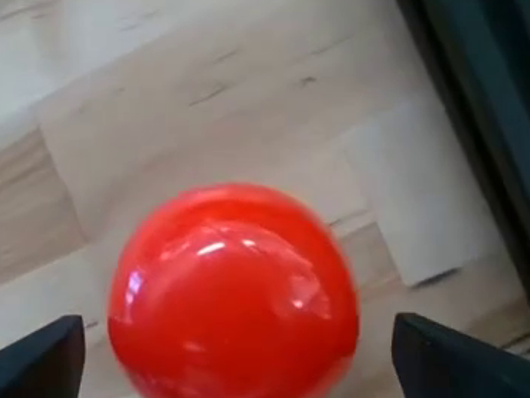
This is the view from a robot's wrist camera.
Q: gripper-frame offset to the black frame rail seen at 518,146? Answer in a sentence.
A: Move 6.0 cm to the right, 4.1 cm up and 1.1 cm forward.
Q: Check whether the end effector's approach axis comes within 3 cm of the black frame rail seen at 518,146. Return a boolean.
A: False
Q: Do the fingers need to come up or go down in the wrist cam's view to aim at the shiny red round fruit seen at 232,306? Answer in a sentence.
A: Shift up, then it points at the shiny red round fruit seen at 232,306.
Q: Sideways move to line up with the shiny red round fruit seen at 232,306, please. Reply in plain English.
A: For the shiny red round fruit seen at 232,306: 0.3 cm to the left.
